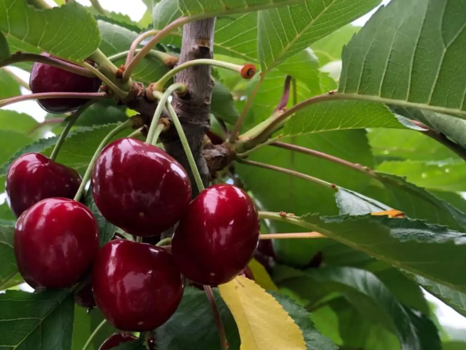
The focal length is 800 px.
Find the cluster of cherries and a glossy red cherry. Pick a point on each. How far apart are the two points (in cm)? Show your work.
Cluster of cherries: at (140, 216), depth ≈ 20.2 cm
Glossy red cherry: at (216, 235), depth ≈ 20.3 cm
Difference in the image plane ≈ 2.0 cm
Depth difference = 20.3 - 20.2 = 0.1 cm
Total distance = √(difference in the image plane² + depth difference²) = √(2.0² + 0.1²) = 2.0 cm
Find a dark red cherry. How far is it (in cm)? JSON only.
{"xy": [139, 187], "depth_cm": 19.7}
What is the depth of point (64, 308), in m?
0.224
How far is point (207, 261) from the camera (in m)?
0.205
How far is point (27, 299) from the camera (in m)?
0.221
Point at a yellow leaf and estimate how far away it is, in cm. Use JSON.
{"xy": [266, 335], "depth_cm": 22.8}
